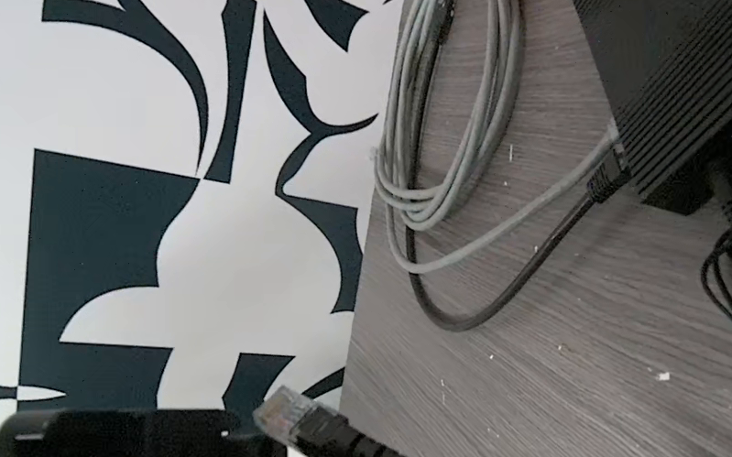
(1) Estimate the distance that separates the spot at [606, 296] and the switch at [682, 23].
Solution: 4.6 in
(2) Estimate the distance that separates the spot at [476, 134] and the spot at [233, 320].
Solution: 15.1 in
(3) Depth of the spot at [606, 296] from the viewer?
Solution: 11.1 in
